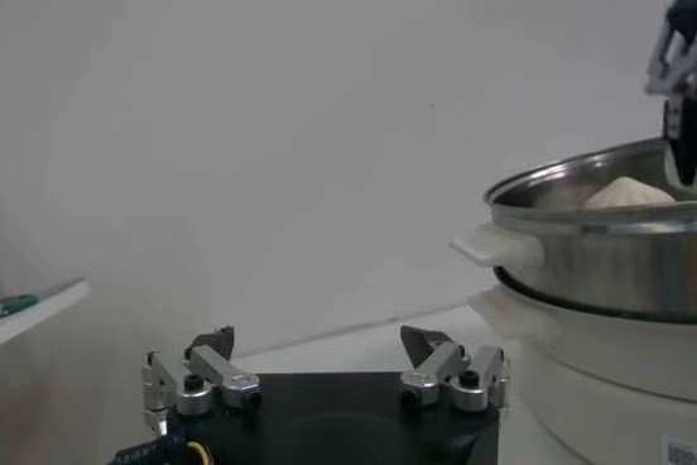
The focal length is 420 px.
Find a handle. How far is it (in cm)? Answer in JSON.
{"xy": [496, 245], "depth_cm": 32.2}
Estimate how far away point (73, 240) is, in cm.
71.5
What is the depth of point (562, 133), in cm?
62.7
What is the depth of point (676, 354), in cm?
25.1
